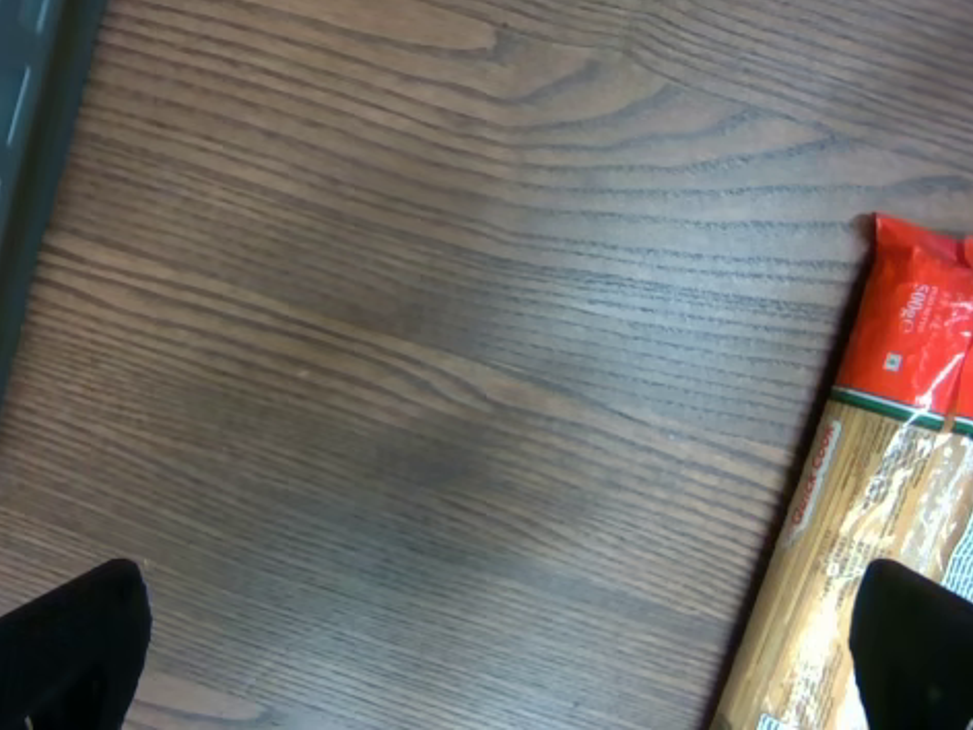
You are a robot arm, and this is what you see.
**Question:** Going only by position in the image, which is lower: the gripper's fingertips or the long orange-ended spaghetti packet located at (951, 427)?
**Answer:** the gripper's fingertips

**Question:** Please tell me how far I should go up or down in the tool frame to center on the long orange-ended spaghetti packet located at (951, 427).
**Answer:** 4.7 cm down

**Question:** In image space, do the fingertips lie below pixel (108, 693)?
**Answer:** no

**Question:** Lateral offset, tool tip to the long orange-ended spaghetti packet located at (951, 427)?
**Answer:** 15.7 cm to the right

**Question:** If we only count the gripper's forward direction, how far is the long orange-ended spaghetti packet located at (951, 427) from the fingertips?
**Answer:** 12.1 cm

